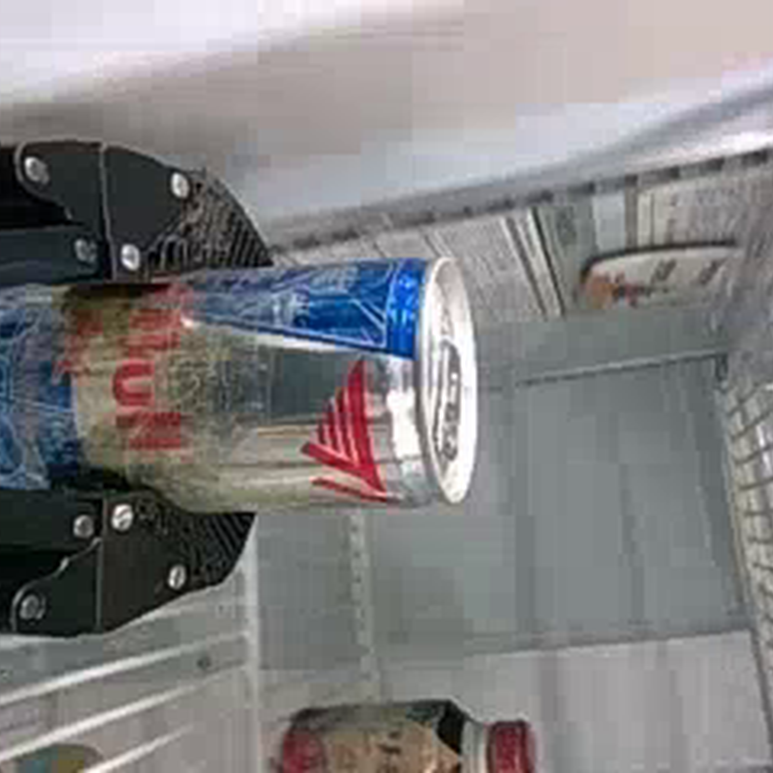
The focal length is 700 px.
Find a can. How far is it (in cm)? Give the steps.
Pixel: (256, 388)
Edges: (183, 278), (192, 510)
Span in pixels = √((192 - 183)² + (510 - 278)²) = 232 px
Actual span ≈ 4.6 cm
Depth = focal length × actual span / span in pixels = 700 × 4.6 / 232 = 13.9 cm
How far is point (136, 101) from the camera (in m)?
0.17
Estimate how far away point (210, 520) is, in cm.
15.2
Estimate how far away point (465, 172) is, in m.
0.22
